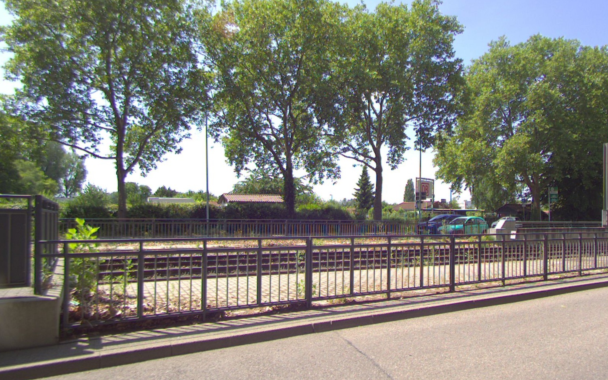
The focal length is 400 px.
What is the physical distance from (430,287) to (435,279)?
207 millimetres

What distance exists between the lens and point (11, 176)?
6411 cm

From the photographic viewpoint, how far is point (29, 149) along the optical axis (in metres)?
24.0

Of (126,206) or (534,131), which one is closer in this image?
(126,206)

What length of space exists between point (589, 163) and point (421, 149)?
84.6ft

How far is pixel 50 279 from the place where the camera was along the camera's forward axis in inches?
186

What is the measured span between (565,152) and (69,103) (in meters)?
55.1

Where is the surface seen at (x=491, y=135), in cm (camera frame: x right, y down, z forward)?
(2296, -642, 4782)

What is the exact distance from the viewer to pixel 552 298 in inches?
265

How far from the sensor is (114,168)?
88.3ft

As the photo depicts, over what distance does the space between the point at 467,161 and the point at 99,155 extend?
37120mm

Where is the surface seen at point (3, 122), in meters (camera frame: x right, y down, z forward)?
(-18.32, -3.90, 25.20)

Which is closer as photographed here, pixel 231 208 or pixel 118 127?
pixel 118 127

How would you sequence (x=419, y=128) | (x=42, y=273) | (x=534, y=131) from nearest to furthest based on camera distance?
(x=42, y=273) → (x=419, y=128) → (x=534, y=131)

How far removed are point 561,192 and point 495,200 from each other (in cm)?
1740

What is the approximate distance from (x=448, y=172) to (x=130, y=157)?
37605 millimetres

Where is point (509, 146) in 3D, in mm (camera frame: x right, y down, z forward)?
(21928, -4418, 41655)

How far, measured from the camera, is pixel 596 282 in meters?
7.94

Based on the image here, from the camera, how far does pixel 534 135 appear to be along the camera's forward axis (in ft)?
161

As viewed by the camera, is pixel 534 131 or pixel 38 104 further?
pixel 534 131

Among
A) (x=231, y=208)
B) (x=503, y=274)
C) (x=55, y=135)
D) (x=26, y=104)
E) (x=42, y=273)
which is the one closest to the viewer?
(x=42, y=273)

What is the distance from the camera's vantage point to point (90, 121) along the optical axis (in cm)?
2587

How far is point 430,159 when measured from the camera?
57.2 meters
